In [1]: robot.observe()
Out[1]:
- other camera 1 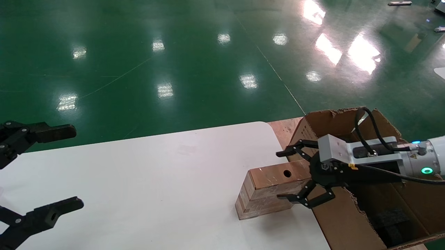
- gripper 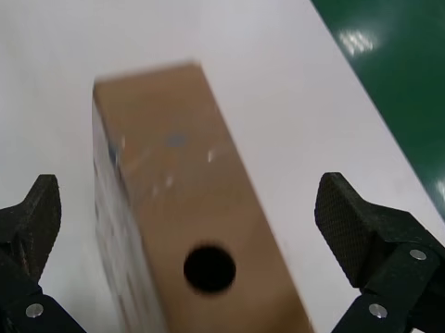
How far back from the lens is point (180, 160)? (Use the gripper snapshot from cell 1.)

16.2 centimeters.

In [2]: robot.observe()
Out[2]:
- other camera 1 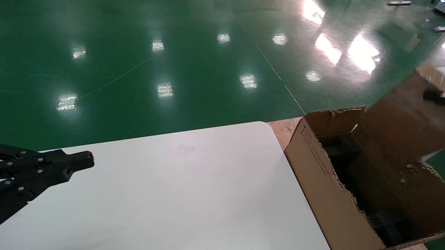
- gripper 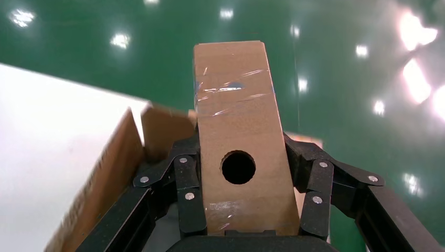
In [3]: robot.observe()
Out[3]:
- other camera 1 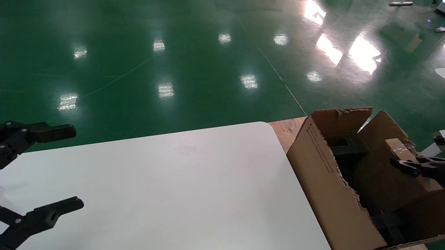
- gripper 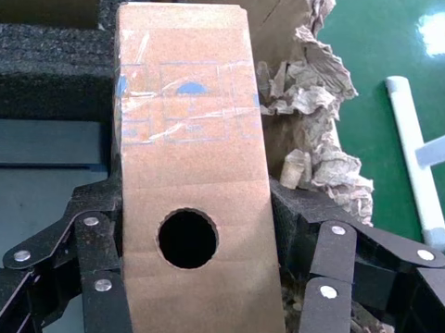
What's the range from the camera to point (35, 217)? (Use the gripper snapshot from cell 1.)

11.5 centimeters.

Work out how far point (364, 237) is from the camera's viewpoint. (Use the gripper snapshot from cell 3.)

11.6 centimeters.

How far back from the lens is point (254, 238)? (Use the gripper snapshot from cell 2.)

7.1 centimeters.

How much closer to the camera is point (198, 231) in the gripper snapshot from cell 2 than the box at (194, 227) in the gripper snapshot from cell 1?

7.4 centimeters.

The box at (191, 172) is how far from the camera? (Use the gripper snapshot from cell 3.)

13.2 centimeters.

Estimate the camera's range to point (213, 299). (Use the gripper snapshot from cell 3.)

12.2 centimeters.

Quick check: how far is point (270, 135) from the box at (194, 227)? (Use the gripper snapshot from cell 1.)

32.1 centimeters.

